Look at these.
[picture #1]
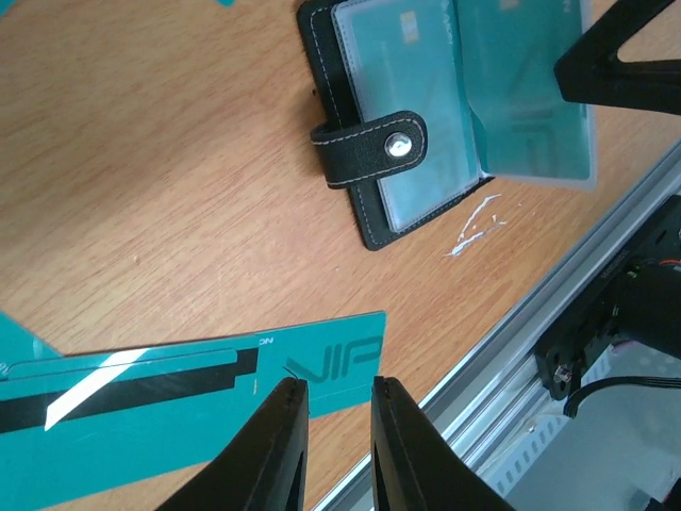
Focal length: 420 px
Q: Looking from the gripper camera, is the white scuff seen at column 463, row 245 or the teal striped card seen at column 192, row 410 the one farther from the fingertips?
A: white scuff
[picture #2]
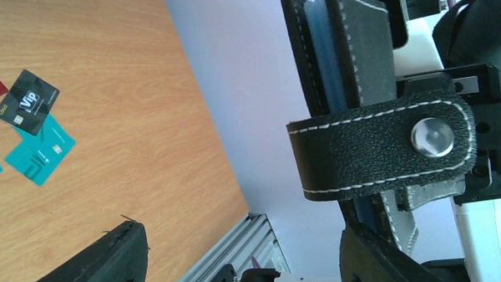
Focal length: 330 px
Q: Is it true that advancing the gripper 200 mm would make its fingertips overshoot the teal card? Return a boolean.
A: false
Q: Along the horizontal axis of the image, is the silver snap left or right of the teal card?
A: right
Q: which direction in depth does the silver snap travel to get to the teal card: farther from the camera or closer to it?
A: farther
